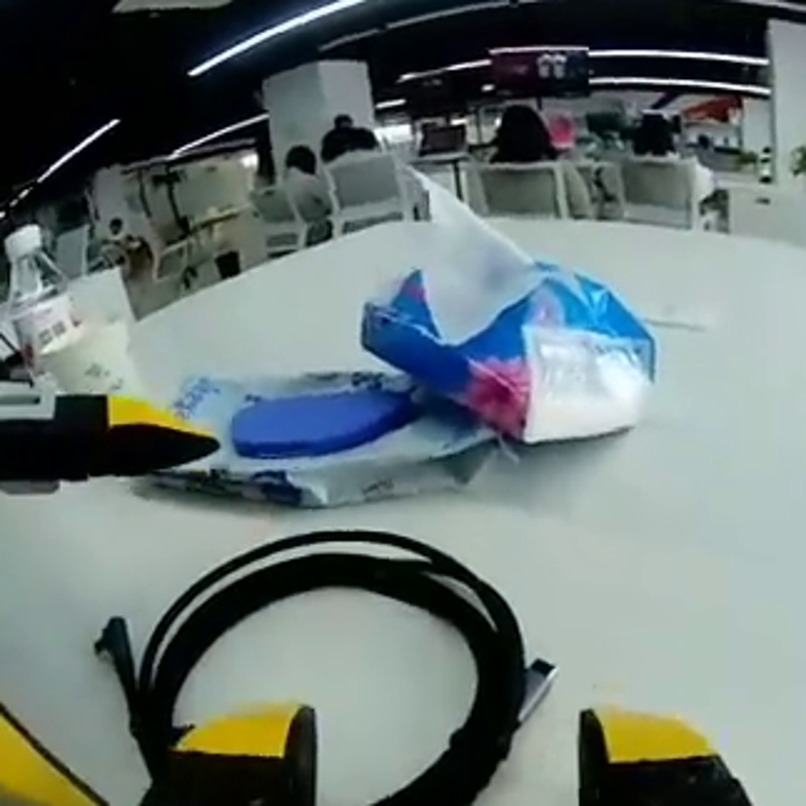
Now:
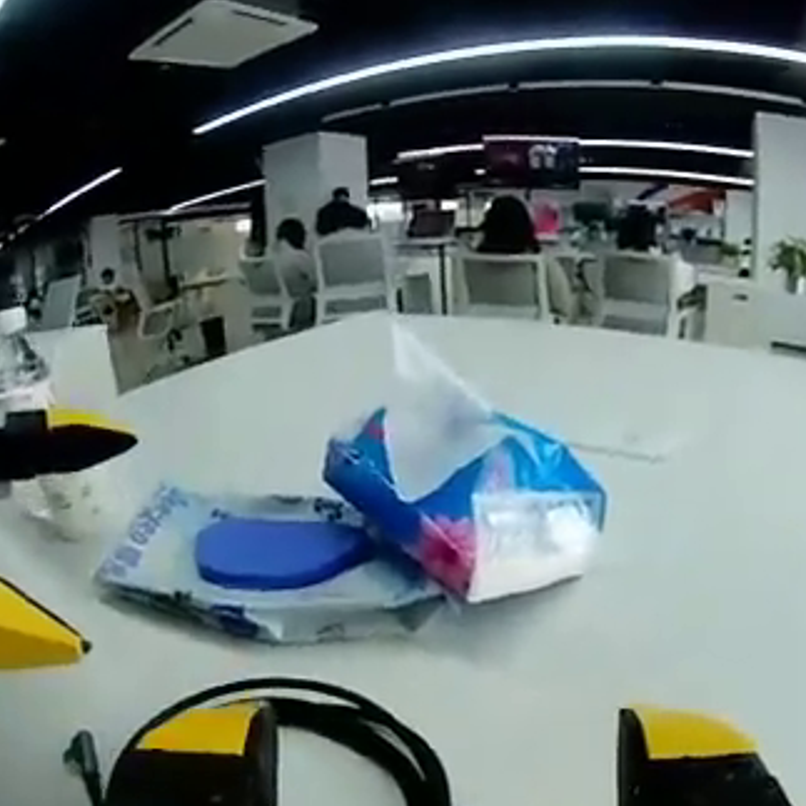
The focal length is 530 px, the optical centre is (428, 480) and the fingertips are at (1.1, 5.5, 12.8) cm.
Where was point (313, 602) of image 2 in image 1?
[358, 458]
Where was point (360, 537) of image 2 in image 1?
[402, 401]
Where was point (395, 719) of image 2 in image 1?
[458, 565]
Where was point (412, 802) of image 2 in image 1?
[481, 657]
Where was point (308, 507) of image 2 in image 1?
[345, 382]
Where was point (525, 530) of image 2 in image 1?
[577, 367]
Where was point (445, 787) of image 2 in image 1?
[517, 636]
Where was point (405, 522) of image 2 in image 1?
[451, 370]
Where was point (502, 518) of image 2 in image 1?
[555, 351]
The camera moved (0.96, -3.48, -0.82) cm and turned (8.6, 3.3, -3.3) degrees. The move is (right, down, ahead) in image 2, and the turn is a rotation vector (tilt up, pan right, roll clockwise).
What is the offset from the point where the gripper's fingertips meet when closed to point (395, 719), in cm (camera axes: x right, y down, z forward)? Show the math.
In image 1: (458, 565)
Lens distortion: too large to triangulate
Depth: about 19.1 cm
Right of the camera: about -1.3 cm
Down from the camera: about 9.3 cm
From the fingertips = (right, down, depth) - fingertips = (-1.3, 9.3, 19.1) - (1.1, 5.5, 12.8) = (-2.4, 3.8, 6.3) cm
If I closed now, would that point be between the fingertips? no
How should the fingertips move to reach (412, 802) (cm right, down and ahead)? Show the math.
In image 1: (481, 657)
Lens distortion: too large to triangulate
Depth: about 16.2 cm
Right of the camera: about -0.6 cm
Down from the camera: about 11.4 cm
From the fingertips = (right, down, depth) - fingertips = (-0.6, 11.4, 16.2) - (1.1, 5.5, 12.8) = (-1.7, 5.9, 3.4) cm
If I closed now, would that point be between the fingertips? no
